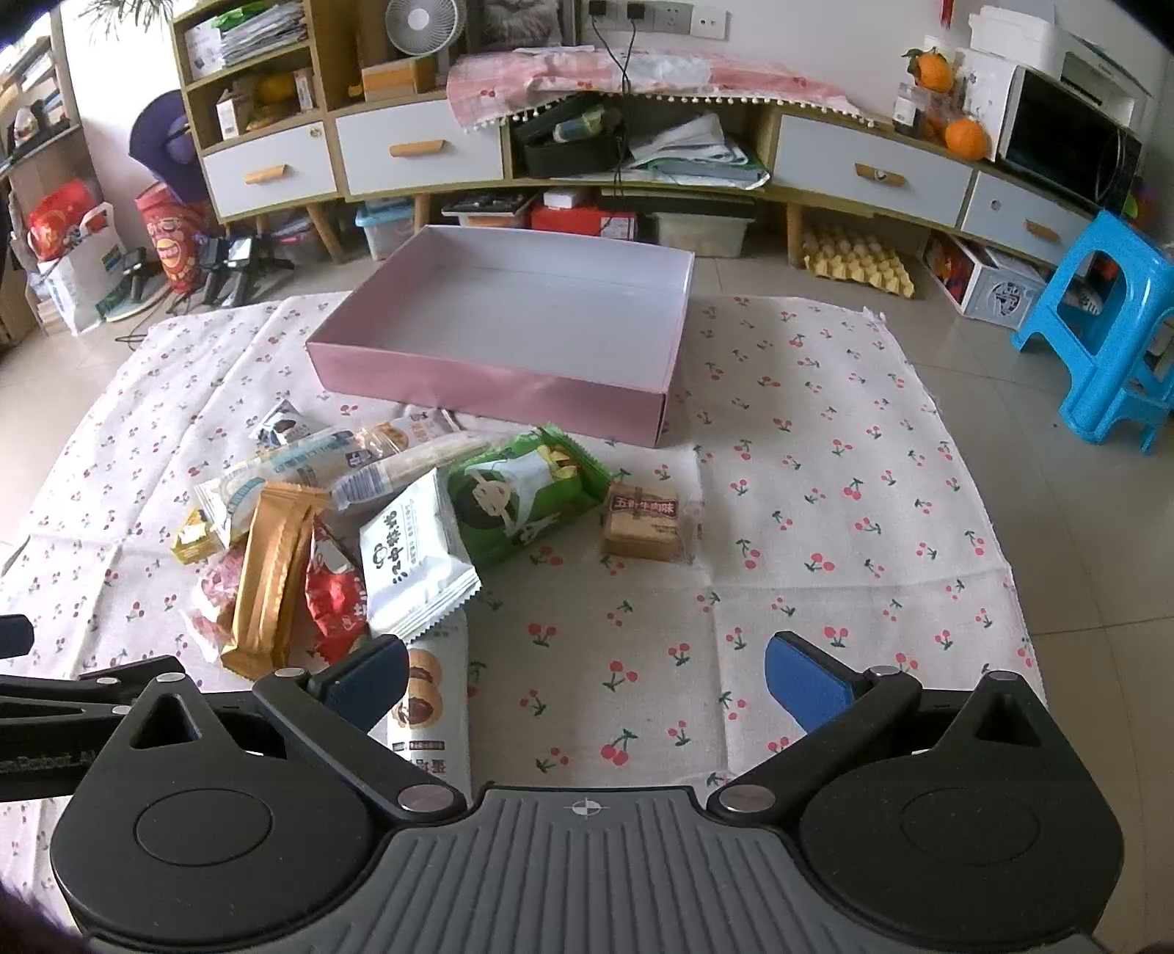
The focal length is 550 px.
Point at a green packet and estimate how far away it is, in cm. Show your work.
Position in the image: (515, 492)
Edge pixels: (505, 445), (548, 531)
Apparent size = sqrt((548 - 505)**2 + (531 - 445)**2) = 96 px
True size ~ 4.8 cm
Depth = focal length * true size / apparent size = 550 * 4.8 / 96 = 27.5 cm
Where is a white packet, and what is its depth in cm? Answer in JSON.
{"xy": [417, 568], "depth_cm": 21.8}
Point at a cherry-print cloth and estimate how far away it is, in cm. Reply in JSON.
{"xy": [841, 525], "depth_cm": 29.4}
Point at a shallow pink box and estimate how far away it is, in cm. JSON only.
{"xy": [523, 326], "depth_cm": 40.5}
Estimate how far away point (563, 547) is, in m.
0.28
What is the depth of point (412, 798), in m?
0.06
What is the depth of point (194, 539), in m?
0.25
